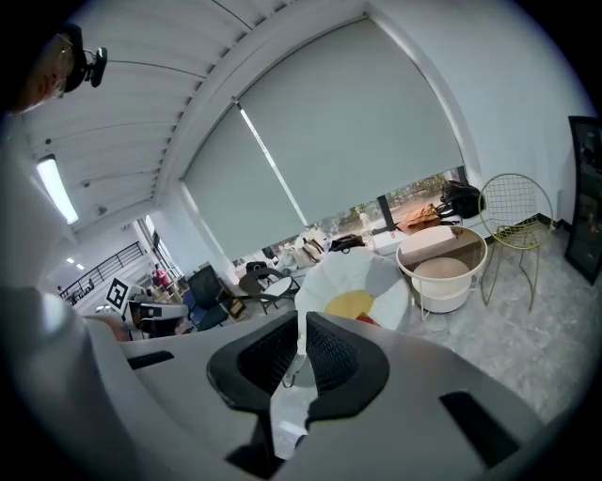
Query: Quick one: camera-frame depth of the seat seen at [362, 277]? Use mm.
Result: 1065 millimetres
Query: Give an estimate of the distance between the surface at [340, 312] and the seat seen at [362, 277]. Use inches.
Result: 13 inches
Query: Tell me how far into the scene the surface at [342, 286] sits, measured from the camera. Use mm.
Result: 1166 millimetres
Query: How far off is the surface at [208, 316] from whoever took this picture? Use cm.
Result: 148 centimetres
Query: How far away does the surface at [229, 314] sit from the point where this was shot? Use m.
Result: 1.40 metres
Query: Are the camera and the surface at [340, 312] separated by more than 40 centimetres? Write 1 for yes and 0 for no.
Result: 1
